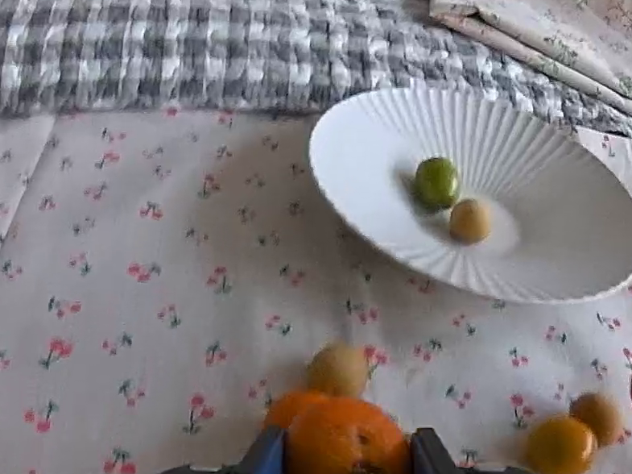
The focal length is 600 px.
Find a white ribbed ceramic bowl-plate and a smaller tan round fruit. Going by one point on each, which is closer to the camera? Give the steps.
White ribbed ceramic bowl-plate: at (565, 239), depth ≈ 36.6 cm
Smaller tan round fruit: at (337, 370), depth ≈ 26.1 cm
Compare the depths: 26.1 < 36.6
Closer: smaller tan round fruit
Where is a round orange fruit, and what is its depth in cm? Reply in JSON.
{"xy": [346, 454], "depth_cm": 13.5}
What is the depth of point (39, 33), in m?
0.38
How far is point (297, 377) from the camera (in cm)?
27.6
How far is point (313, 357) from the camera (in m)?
0.27
